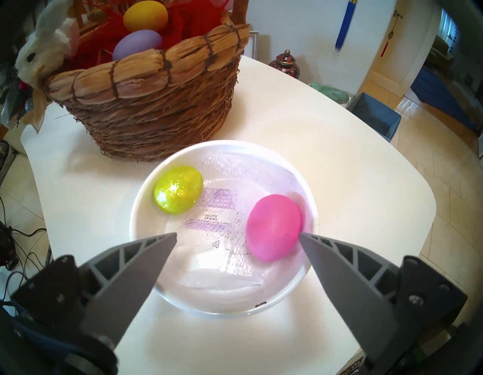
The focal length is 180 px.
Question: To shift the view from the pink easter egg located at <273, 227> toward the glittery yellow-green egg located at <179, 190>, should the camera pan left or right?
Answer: Left.

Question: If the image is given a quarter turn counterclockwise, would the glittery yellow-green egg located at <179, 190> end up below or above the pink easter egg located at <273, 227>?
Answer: Below.

